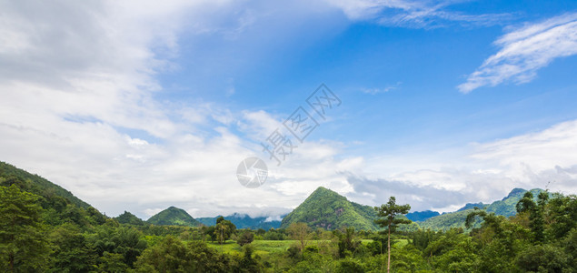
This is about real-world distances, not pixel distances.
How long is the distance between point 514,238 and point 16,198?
43.0 m

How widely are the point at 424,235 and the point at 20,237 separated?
63187mm

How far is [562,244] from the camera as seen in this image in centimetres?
2025

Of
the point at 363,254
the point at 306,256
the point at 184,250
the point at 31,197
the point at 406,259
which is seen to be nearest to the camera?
the point at 31,197

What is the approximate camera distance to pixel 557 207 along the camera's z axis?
2570 cm

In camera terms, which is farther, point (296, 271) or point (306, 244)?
point (306, 244)

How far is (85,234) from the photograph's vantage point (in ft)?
165

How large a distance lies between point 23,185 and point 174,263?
70.3 m

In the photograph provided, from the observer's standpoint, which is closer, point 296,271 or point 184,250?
point 184,250

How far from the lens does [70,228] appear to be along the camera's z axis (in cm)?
5628

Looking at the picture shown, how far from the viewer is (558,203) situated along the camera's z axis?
26.3m

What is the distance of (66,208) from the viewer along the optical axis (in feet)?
259

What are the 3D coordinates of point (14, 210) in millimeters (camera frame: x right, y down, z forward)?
(-22056, 5952, 23484)

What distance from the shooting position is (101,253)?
44.2 m

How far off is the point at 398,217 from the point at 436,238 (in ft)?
105

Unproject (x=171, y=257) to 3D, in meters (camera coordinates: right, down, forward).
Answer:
(-11.57, 11.98, 28.84)

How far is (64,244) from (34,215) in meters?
22.1

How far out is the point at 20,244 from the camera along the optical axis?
23.2 m

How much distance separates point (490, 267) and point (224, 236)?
2491 inches

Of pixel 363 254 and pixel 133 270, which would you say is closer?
pixel 133 270

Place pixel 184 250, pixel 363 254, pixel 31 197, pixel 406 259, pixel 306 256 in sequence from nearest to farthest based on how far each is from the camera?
pixel 31 197 < pixel 184 250 < pixel 406 259 < pixel 306 256 < pixel 363 254

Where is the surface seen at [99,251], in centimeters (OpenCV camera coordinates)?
(-2844, 1730, 4397)

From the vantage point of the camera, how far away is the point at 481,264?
23.7 metres
